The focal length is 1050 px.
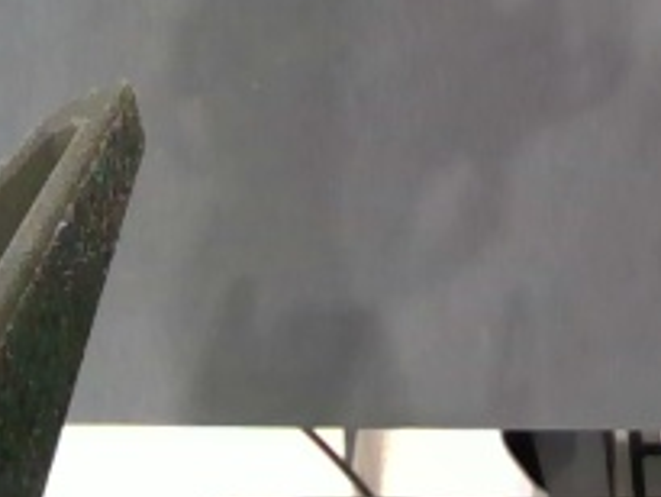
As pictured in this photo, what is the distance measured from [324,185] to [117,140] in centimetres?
25.5

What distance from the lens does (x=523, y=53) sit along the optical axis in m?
0.356

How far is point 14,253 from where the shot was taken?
100 millimetres

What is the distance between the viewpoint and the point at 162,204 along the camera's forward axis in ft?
1.252

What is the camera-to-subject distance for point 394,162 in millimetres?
373

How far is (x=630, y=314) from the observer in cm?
39.6

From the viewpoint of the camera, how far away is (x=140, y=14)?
35.4 centimetres

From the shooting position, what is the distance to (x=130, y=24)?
35.5cm

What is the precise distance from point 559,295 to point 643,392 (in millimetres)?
56

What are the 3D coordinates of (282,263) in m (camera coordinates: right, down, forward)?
(-0.016, 0.005, 0.390)

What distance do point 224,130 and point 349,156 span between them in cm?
4.5

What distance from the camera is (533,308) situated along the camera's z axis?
0.396 m

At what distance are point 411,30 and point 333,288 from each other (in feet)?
0.331

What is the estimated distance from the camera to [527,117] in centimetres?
36.5

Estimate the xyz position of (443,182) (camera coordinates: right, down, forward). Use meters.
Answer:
(0.041, -0.024, 0.376)

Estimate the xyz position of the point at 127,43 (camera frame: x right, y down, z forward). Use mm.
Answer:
(-67, -70, 358)

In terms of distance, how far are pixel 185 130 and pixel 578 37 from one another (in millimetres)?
141
